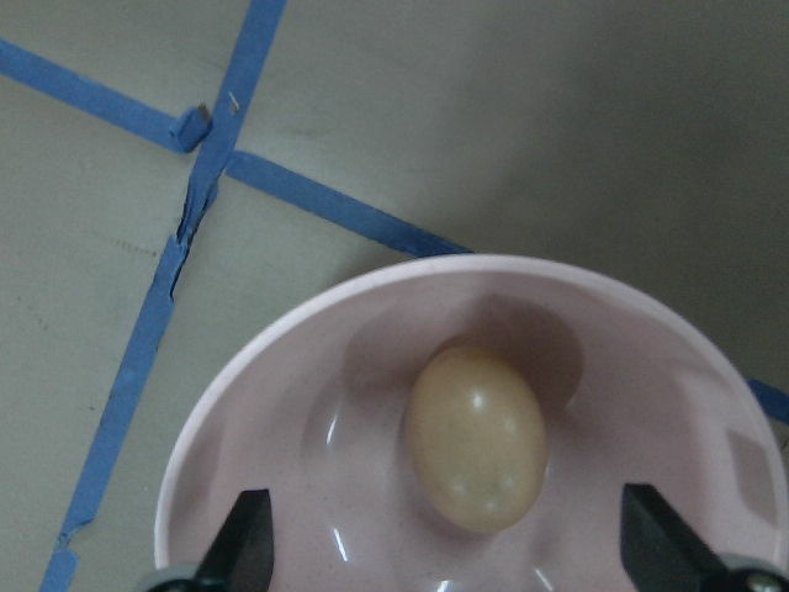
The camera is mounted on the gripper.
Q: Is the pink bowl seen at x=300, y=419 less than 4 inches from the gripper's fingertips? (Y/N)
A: Y
